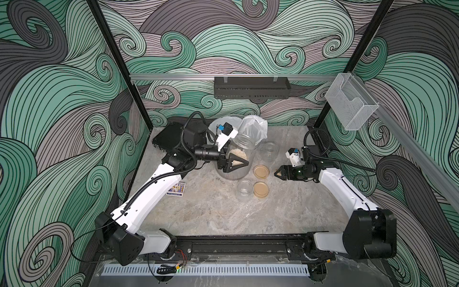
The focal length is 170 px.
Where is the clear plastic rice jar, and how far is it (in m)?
(269, 151), 0.995 m
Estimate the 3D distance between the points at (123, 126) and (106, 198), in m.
0.379
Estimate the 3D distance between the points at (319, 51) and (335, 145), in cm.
55.7
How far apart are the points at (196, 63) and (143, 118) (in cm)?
53.6
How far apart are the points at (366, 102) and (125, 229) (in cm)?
103.0
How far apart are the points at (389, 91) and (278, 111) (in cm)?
56.1
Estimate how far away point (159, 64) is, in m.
0.944
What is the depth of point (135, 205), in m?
0.423
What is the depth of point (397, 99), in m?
0.689
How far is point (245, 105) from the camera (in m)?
1.150
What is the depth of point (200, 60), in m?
0.920
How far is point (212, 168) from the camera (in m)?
1.018
